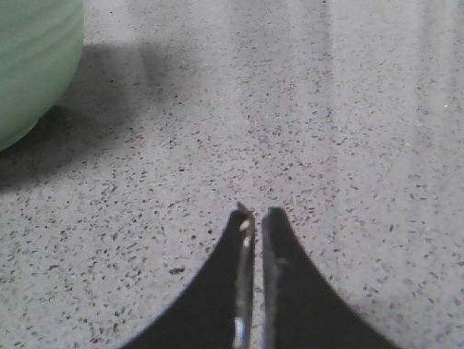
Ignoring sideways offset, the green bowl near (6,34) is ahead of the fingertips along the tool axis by 116 millimetres.
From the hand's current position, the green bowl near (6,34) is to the left.
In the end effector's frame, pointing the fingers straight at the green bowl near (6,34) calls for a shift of 115 millimetres left and 32 millimetres up.
